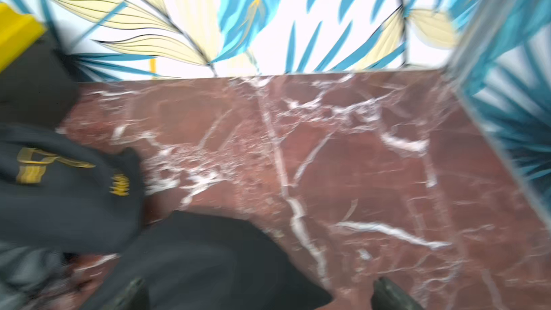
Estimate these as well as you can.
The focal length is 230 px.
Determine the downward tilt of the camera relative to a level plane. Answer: 51 degrees
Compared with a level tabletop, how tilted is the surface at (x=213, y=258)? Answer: 5 degrees
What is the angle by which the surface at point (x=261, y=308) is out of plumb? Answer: 57 degrees
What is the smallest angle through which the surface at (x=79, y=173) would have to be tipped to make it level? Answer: 54 degrees
